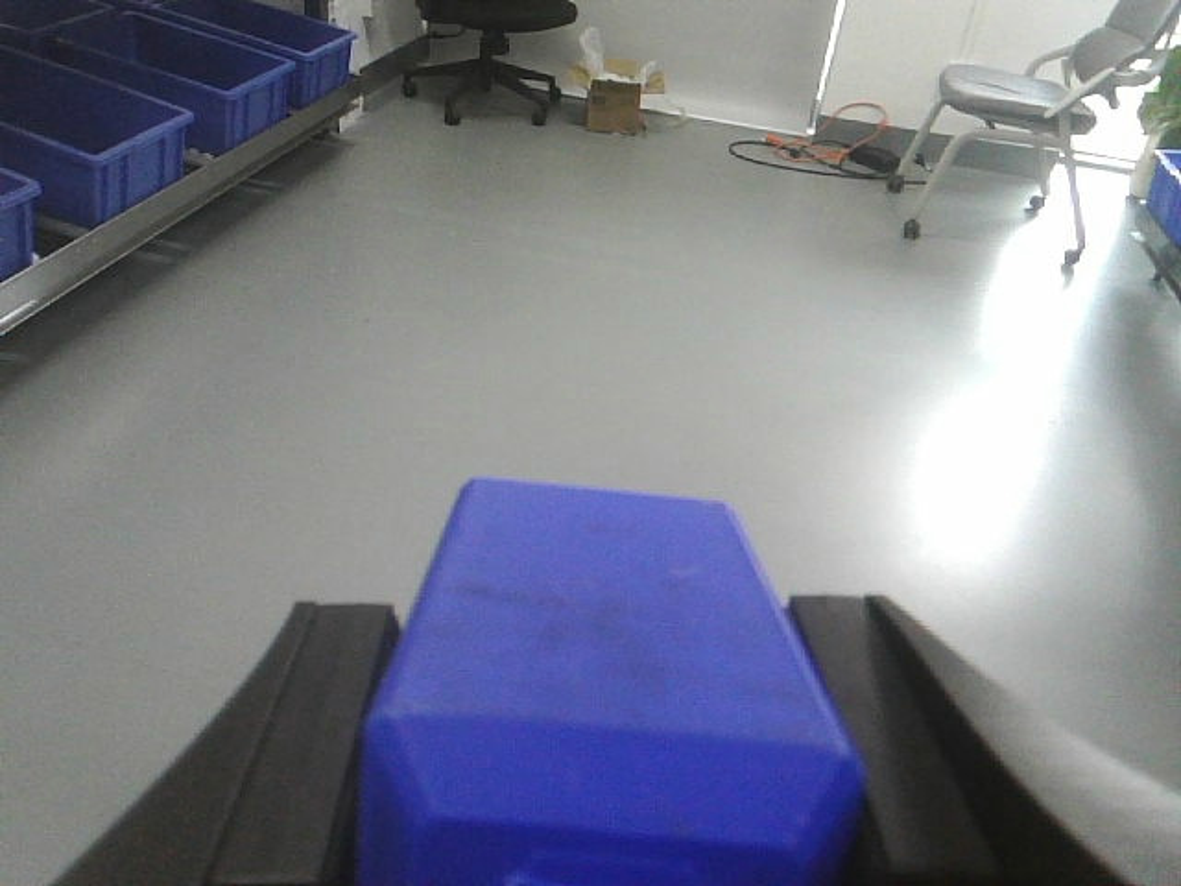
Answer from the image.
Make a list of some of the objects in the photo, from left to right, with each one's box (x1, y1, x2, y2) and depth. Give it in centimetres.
- blue plastic bin: [0, 48, 192, 227], 208.6 cm
- blue plastic bin: [48, 13, 293, 155], 220.3 cm
- blue plastic bin: [146, 0, 356, 107], 257.9 cm
- blue plastic bin: [358, 480, 864, 886], 8.6 cm
- brown cardboard box: [574, 59, 664, 135], 338.5 cm
- orange cable: [764, 102, 889, 166], 345.2 cm
- gray chair: [888, 0, 1181, 268], 254.1 cm
- blue plastic bin: [1148, 150, 1181, 244], 238.7 cm

